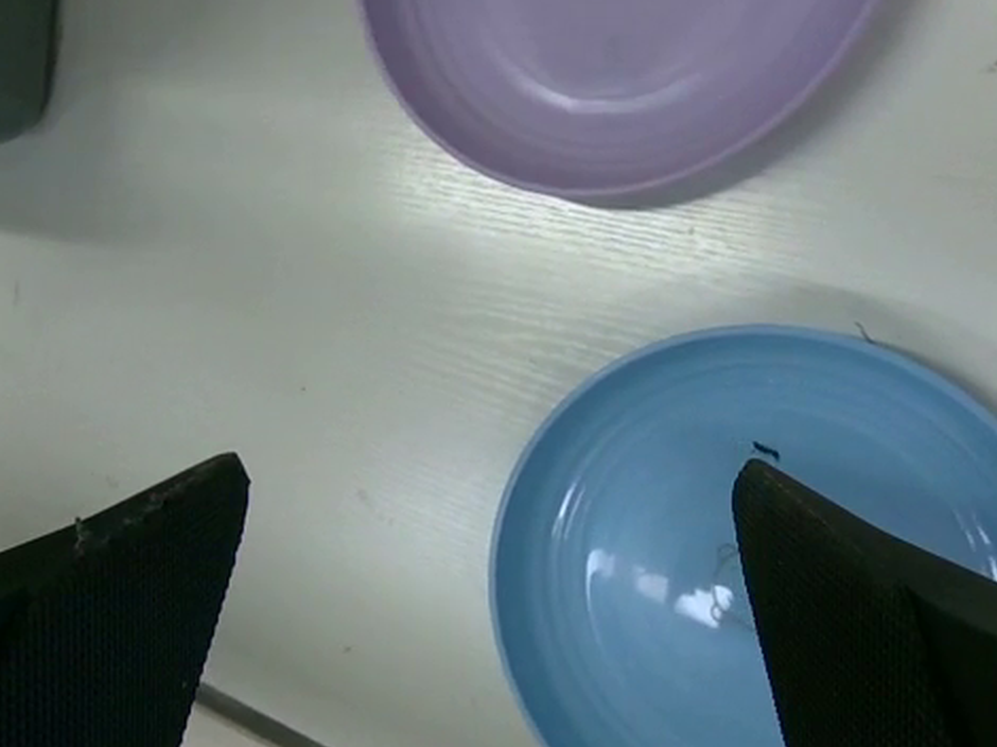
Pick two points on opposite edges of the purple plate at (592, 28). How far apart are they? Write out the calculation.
Physical span ~ 17.8 cm
Opposite edges: (370, 30), (858, 30)
Span in pixels = 858 - 370 = 488 px
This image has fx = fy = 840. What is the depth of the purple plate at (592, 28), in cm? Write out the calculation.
Distance from the camera = focal length * physical span / span in pixels = 840 * 17.8 / 488 = 30.6 cm
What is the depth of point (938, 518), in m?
0.270
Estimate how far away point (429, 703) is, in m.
0.366
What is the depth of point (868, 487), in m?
0.280
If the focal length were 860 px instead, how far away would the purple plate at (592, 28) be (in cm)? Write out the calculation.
Distance from the camera = focal length * physical span / span in pixels = 860 * 17.8 / 488 = 31.4 cm
